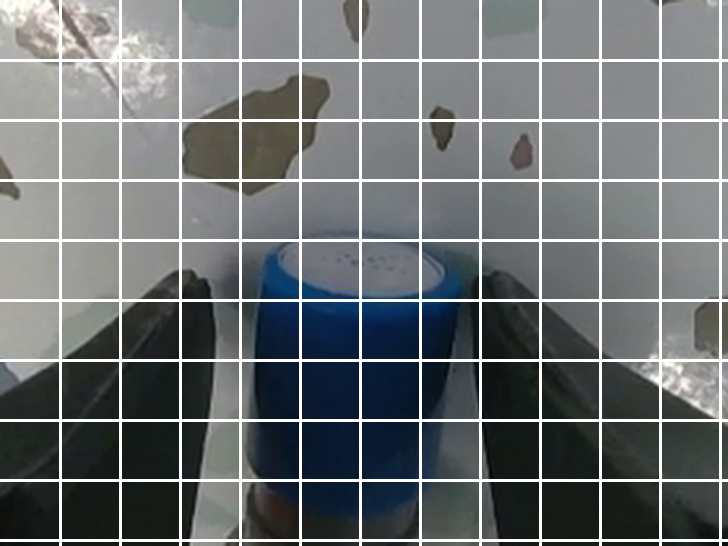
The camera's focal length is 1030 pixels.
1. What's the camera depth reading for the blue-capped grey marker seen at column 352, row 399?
roughly 12.9cm
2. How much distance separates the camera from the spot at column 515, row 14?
roughly 13.5cm
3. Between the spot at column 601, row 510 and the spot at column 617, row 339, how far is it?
roughly 7.4cm
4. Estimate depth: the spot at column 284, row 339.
roughly 12.9cm
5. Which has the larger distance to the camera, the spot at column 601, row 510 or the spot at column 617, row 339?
the spot at column 617, row 339
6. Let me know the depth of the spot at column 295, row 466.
roughly 13.4cm
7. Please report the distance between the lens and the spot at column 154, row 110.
roughly 14.9cm
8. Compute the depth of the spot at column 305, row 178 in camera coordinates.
roughly 14.9cm
